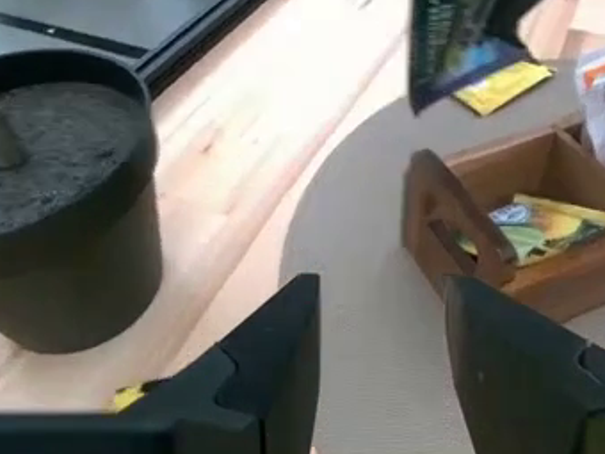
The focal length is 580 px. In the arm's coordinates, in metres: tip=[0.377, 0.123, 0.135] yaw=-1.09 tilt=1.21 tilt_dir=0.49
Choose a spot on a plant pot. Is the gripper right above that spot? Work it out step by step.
Plant pot: pixel (0, 207)
Where the gripper would land: below the image
Offset right in the image ≈ -0.138 m
Offset up in the image ≈ 0.091 m
Image right, in the arm's axes = (cos(yaw), sin(yaw)) = (cos(-1.09), sin(-1.09)) = (0.462, -0.887)
Image up, in the arm's axes = (-sin(yaw), cos(yaw)) = (0.887, 0.462)
Move = offset right · image right + offset up · image up = -0.138 · (0.462, -0.887) + 0.091 · (0.887, 0.462) = (0.017, 0.164) m
New position = tip + move = (0.377, 0.123) + (0.017, 0.164) = (0.394, 0.287) m
Distance to move = √(0.017² + 0.164²) = 0.165 m
Lined up (within 0.02 m)? 0.165 ≥ 0.02, so no
